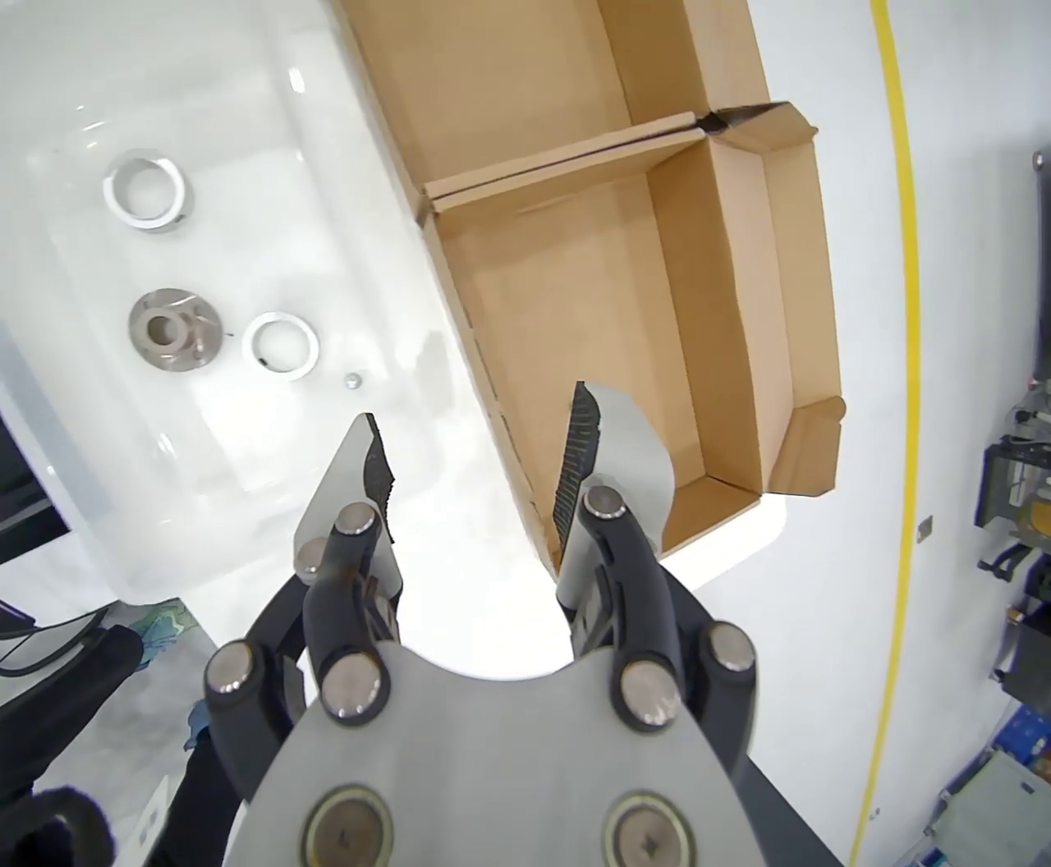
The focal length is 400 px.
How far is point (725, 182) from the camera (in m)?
0.290
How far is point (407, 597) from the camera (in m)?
0.361
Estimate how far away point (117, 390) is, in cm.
26.7
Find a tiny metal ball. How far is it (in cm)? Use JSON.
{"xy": [354, 379], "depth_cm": 30.6}
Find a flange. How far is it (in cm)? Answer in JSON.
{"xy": [176, 331], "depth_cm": 25.3}
